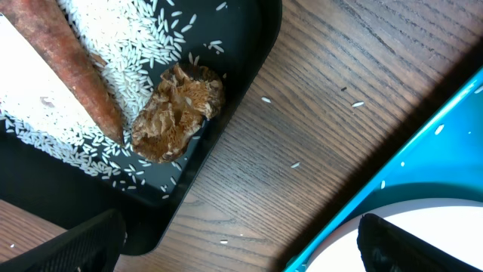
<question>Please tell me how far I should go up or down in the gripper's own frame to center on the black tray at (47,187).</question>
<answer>1.4 inches down</answer>
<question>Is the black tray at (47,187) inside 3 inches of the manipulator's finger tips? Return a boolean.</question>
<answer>False</answer>
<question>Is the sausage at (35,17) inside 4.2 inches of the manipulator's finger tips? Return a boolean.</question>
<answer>False</answer>
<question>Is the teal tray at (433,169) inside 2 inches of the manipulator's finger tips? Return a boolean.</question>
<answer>False</answer>
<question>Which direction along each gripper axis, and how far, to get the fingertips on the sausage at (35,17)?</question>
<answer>4.2 inches left; 2.8 inches up; 2.8 inches forward</answer>
